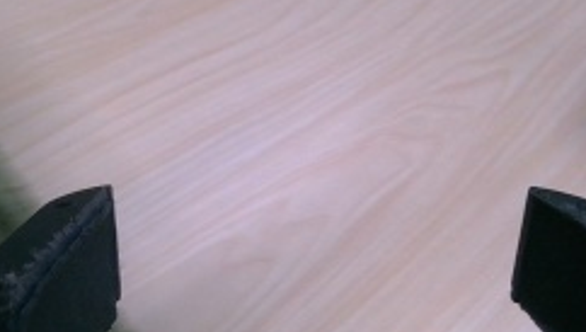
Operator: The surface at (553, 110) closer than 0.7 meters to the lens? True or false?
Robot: True
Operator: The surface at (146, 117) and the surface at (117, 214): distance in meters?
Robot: 0.065
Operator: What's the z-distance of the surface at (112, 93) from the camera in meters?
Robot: 0.312
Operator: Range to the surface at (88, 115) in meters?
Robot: 0.301
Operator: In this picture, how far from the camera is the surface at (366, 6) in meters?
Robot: 0.404
